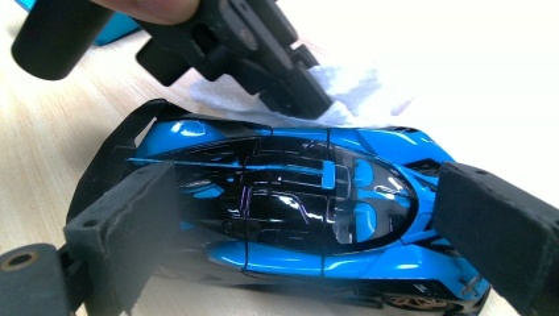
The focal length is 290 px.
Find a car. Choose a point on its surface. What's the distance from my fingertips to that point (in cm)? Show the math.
Where the fingertips would meet: at (301, 174), depth: about 11.2 cm
Car: at (307, 200), depth: about 9.4 cm
Ahead = object depth - fingertip depth = 9.4 - 11.2 = -1.8 cm
Right of the fingertips: about 0.1 cm
Down from the fingertips: about 0.8 cm
Total distance = sqrt(ahead^2 + right^2 + down^2) = sqrt((-1.8)^2 + 0.1^2 + 0.8^2) = 2.0 cm
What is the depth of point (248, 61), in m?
0.10
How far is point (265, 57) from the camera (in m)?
0.10
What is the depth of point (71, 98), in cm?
18.9
